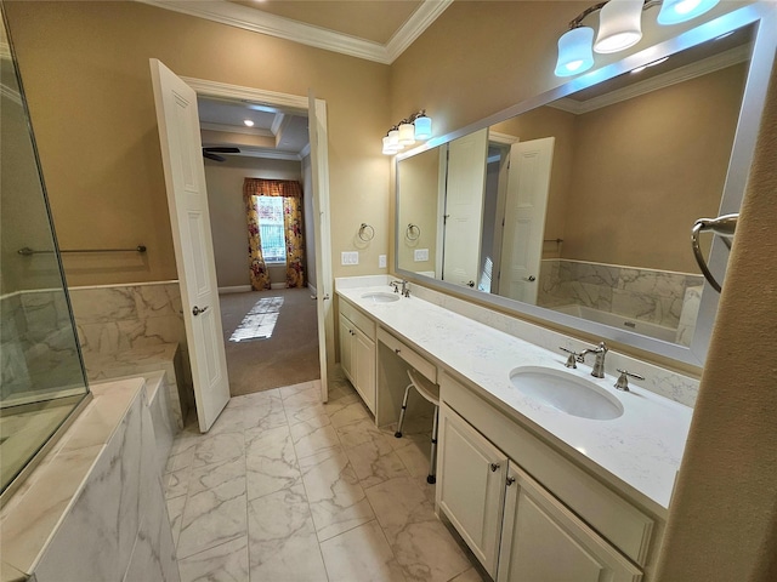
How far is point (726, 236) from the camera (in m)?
0.549
